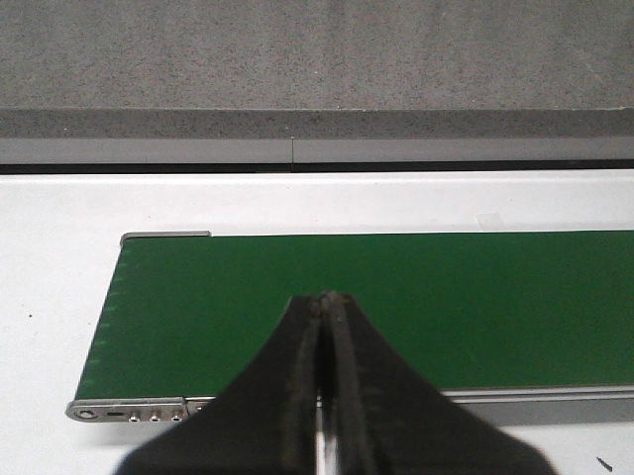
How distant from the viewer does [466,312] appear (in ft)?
1.30

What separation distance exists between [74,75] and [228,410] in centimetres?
60.4

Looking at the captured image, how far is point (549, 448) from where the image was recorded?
39.2 cm

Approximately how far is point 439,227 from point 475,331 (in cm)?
18.8

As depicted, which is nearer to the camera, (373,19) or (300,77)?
(300,77)

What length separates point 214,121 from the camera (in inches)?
21.47

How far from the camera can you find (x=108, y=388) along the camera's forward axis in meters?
0.34

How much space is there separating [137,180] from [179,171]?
50mm

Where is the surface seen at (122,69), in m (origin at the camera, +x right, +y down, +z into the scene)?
(-0.232, -0.175, 0.584)

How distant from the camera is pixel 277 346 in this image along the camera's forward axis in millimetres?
85

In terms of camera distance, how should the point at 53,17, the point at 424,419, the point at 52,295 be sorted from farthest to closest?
the point at 53,17 > the point at 52,295 > the point at 424,419

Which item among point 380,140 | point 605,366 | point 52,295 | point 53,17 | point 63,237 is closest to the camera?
point 605,366

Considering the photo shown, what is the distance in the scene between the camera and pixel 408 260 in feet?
1.42

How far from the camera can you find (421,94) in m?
0.57

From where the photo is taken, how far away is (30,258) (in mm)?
502

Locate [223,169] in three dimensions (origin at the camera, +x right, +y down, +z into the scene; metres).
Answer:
(-0.118, -0.060, 0.609)

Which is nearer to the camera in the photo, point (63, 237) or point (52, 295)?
point (52, 295)

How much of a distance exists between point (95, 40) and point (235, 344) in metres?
0.47

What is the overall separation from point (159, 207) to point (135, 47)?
21.8 centimetres

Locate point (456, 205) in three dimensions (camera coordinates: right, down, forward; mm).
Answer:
(164, -14, 579)

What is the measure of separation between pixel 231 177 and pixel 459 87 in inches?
11.55

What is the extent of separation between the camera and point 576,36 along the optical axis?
0.68 m

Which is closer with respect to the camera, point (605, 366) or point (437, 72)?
point (605, 366)
